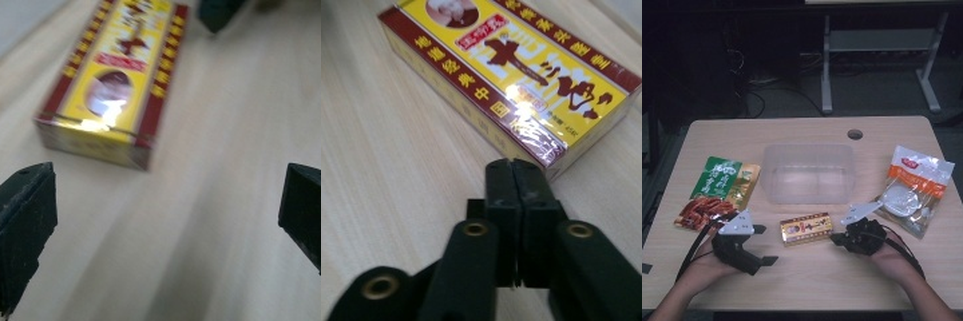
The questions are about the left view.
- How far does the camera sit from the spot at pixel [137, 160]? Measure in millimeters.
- around 145mm
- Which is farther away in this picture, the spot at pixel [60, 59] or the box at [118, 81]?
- the spot at pixel [60, 59]
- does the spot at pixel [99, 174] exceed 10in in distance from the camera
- no
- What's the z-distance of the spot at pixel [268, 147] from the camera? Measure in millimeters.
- around 170mm
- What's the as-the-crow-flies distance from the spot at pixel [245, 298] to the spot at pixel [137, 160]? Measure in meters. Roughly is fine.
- around 0.08m
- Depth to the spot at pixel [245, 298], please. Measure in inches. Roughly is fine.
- around 5in
